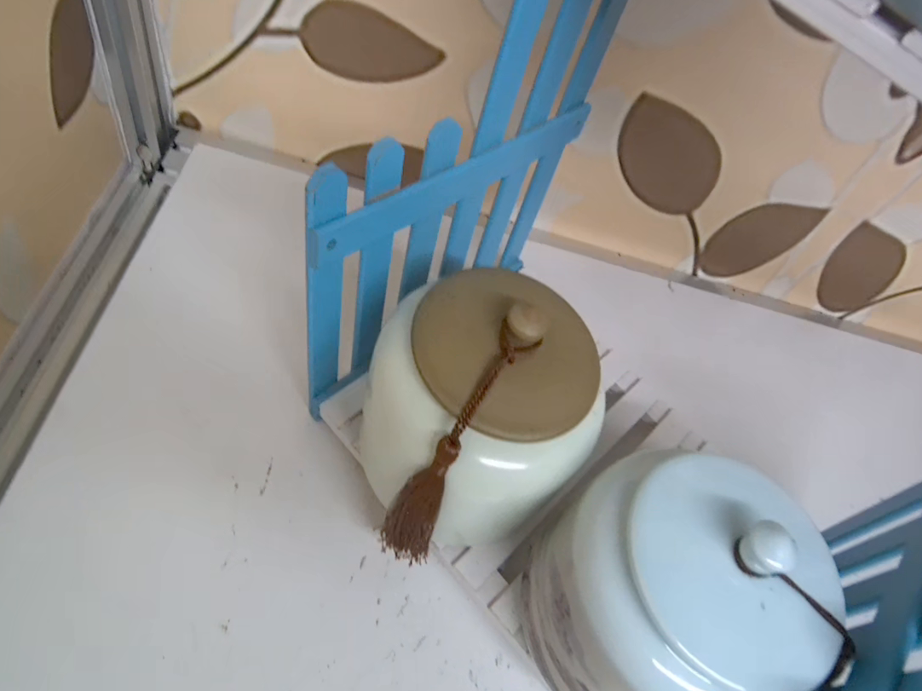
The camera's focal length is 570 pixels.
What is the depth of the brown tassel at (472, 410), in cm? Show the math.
Real size ≈ 14.6 cm
Edge pixels: (396, 555), (528, 305)
Size in pixels = sqrt((528 - 396)^2 + (555 - 305)^2) = 283 px
Distance from the camera = focal length * real size / size in pixels = 570 * 14.6 / 283 = 29.4 cm
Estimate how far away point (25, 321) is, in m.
0.407
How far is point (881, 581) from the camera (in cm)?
26.3
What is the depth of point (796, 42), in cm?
39.1
